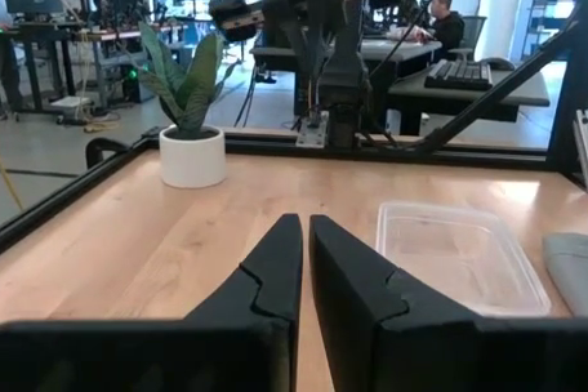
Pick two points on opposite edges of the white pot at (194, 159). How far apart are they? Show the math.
True span ≈ 9.3 cm
Opposite edges: (160, 156), (225, 156)
Span in the image = 225 - 160 = 65 px
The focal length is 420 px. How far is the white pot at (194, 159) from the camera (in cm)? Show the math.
Distance = focal length * true span / span in the image = 420 * 9.3 / 65 = 60.1 cm
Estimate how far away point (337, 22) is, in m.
0.382
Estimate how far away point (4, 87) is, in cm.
383.0
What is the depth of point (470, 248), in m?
0.442
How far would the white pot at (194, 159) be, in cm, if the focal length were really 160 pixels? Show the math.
Distance = focal length * true span / span in the image = 160 * 9.3 / 65 = 22.9 cm
